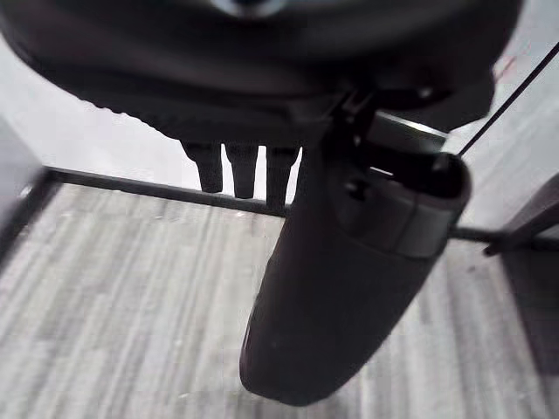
Tell me how much more distant pixel (514, 400) is than pixel (17, 398).
Answer: Approximately 0.077 m
the depth at pixel (255, 131)?
Answer: Approximately 0.065 m
What distance is pixel (124, 239) from the camera at?
Answer: Approximately 0.646 m
Give the 3D distance separating pixel (529, 353) and pixel (17, 398).
Answer: Approximately 1.070 m
what is distance of pixel (113, 377) to the camera
Answer: Approximately 0.499 m
What's the depth to pixel (334, 161)?
Answer: Approximately 0.072 m
